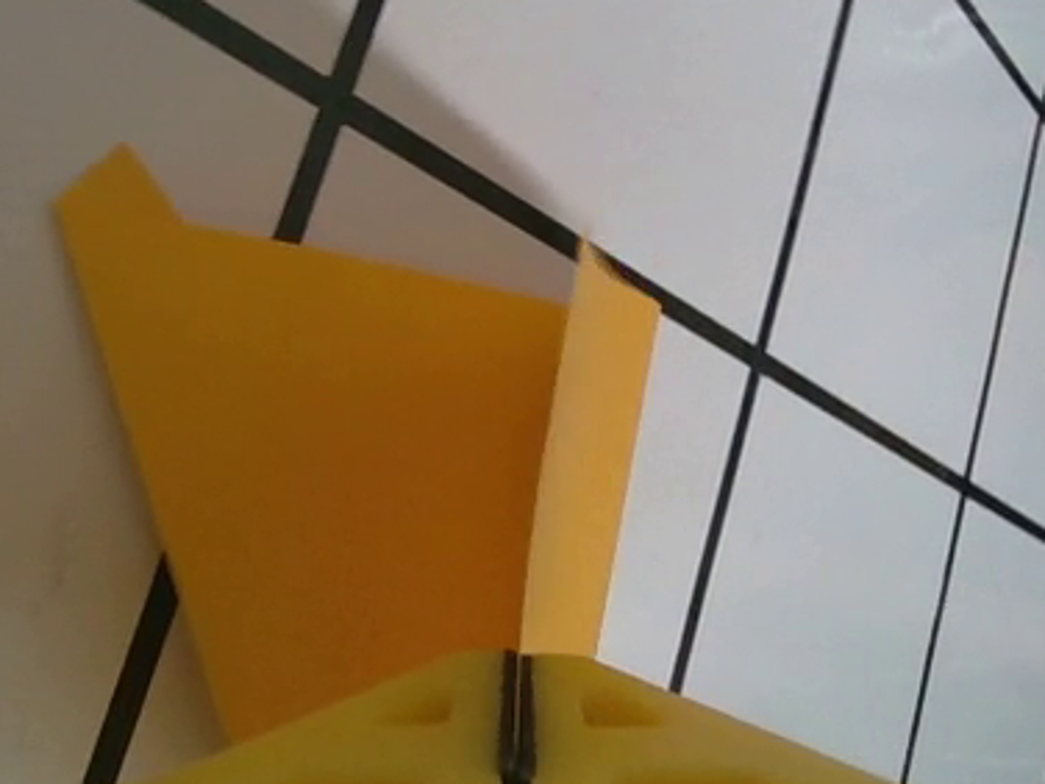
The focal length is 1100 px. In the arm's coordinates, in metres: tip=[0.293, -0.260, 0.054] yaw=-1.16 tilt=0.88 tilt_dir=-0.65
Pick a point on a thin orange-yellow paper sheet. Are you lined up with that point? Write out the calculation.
Thin orange-yellow paper sheet: at (351, 443)
Going straight down, the gripper lands at: (241, 590)
Gap right in the picture ≈ 0.015 m
Gap up in the picture ≈ 0.015 m
Picture right, in the arm's axes = (cos(yaw), sin(yaw)) = (cos(-1.16), sin(-1.16)) = (0.399, -0.917)
Picture up, in the arm's axes = (-sin(yaw), cos(yaw)) = (0.917, 0.399)
Move = gap right * picture right + gap up * picture up = 0.015 * (0.399, -0.917) + 0.015 * (0.917, 0.399) = (0.020, -0.008) m
Goal = tip + move = (0.293, -0.260) + (0.020, -0.008) = (0.313, -0.268) m
Distance to move = sqrt(0.020^2 + (-0.008)^2) = 0.022 m
Lined up (within 0.02 m)? 0.022 >= 0.02, so no
